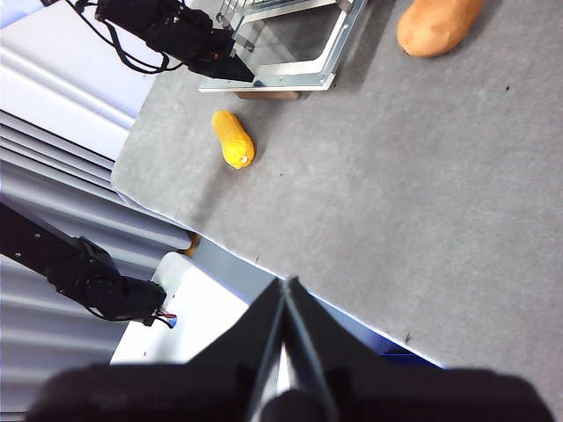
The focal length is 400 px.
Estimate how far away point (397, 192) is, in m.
0.411
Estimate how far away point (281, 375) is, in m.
0.313
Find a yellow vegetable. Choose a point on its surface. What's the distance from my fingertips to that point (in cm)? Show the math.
Where the fingertips would meet: at (288, 286), depth ≈ 13.4 cm
Yellow vegetable: at (237, 145), depth ≈ 55.8 cm
Forward = object depth - fingertip depth = 55.8 - 13.4 = 42.4 cm
Right of the fingertips ≈ -7.1 cm
Down from the fingertips ≈ -11.7 cm
Total distance = sqrt(forward^2 + right^2 + down^2) = sqrt(42.4^2 + (-7.1)^2 + (-11.7)^2) = 44.6 cm
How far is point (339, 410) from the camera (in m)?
0.065
